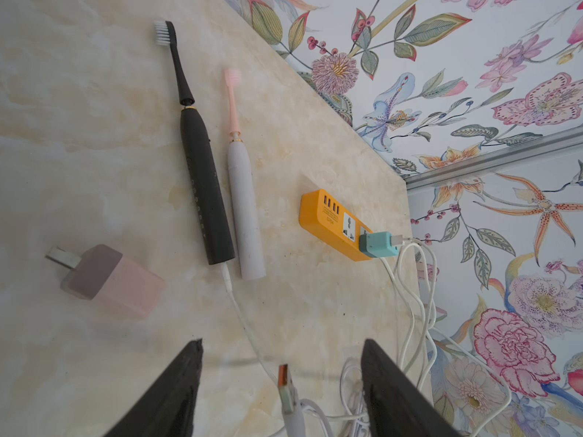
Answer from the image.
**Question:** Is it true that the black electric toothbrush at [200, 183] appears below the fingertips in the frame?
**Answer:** No.

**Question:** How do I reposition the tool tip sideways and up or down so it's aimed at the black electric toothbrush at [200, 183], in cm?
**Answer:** 7.2 cm left and 1.3 cm up, then it's aligned.

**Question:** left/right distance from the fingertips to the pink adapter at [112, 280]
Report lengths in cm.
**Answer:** Roughly 9.7 cm left.

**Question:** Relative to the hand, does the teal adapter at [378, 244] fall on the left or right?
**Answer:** I'm going with right.

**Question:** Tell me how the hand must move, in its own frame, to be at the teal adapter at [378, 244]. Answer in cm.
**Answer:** The fingertips will meet the teal adapter at [378, 244] after a gripper-frame move of 13.7 cm right, 10.9 cm down and 23.9 cm forward.

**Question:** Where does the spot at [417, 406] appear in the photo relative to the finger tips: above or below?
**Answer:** In the photo, the spot at [417, 406] is below the finger tips.

